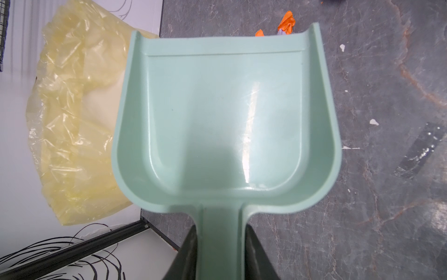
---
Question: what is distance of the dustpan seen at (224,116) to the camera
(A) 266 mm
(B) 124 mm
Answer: B

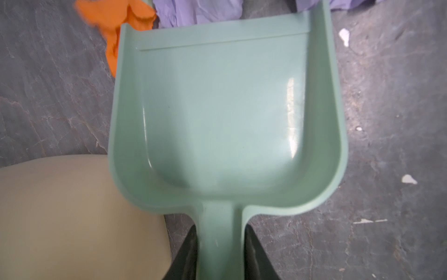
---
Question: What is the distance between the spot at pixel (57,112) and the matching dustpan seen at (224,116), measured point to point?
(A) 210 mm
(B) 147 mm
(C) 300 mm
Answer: A

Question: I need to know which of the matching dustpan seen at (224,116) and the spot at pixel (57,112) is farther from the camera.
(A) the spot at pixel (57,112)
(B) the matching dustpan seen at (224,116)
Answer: A

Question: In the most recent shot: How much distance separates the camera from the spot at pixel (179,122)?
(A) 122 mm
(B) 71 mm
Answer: A

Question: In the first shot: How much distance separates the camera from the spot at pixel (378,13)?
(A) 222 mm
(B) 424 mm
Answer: A

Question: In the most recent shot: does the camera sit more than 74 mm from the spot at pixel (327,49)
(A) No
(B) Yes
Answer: B

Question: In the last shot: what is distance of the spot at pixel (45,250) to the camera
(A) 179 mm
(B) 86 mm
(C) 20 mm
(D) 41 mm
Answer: B

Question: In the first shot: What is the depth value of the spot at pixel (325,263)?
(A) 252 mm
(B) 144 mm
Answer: A

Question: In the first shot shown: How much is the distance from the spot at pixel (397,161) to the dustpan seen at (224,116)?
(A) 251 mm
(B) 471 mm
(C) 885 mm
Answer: A

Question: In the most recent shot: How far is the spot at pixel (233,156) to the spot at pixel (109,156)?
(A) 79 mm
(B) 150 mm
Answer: A

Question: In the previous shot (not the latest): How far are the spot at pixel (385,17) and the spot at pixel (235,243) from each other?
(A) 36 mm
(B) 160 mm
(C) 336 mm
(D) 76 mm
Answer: C

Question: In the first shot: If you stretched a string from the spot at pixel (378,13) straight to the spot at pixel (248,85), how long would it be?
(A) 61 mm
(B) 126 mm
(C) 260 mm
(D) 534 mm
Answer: C

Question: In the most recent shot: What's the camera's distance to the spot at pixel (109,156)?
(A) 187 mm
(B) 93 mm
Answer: B

